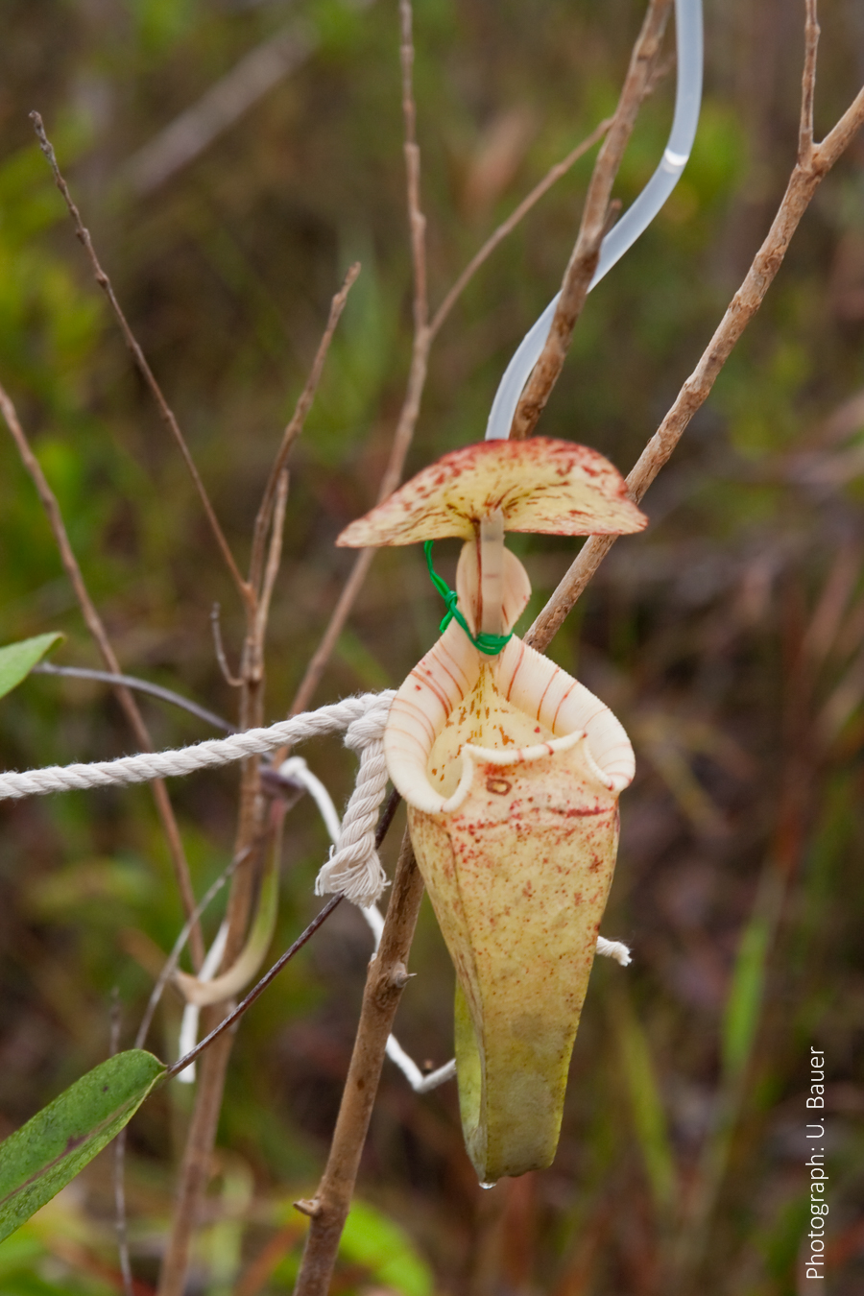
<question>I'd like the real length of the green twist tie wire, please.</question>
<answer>approx. 2.7 cm</answer>
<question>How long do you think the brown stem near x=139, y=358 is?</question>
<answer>approx. 11.8 cm</answer>
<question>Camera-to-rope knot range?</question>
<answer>approx. 27.5 cm</answer>
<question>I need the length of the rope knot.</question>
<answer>approx. 4.2 cm</answer>
